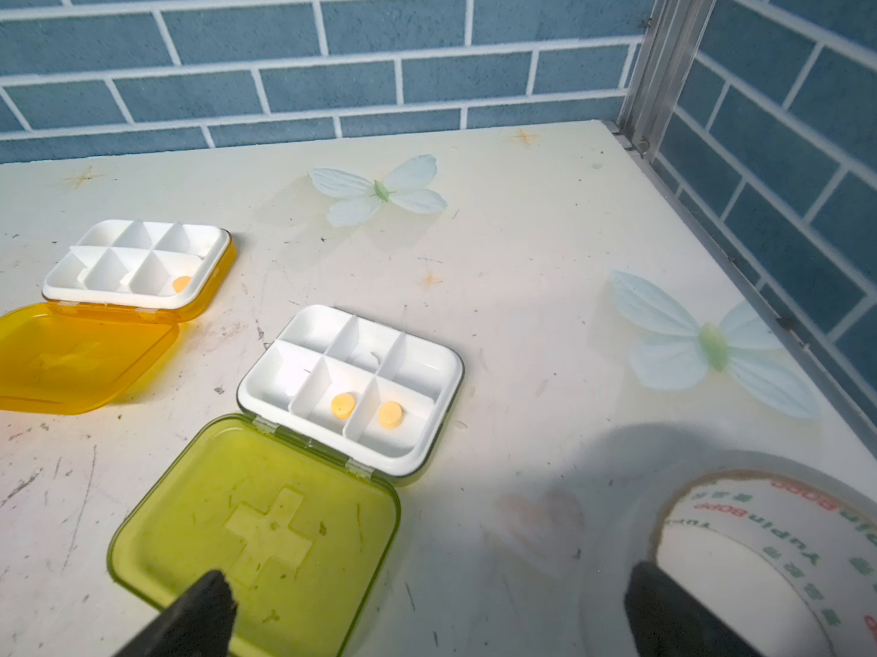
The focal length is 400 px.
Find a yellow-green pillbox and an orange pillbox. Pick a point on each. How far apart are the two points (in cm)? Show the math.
Yellow-green pillbox: pixel (349, 386), depth ≈ 19.1 cm
Orange pillbox: pixel (139, 268), depth ≈ 23.4 cm
Gap across the image ≈ 14.3 cm
Depth gap = 23.4 - 19.1 = 4.3 cm
Distance = √(gap across the image² + depth gap²) = √(14.3² + 4.3²) = 14.9 cm
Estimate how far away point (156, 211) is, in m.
0.310
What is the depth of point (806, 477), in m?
0.127
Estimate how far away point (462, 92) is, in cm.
37.4
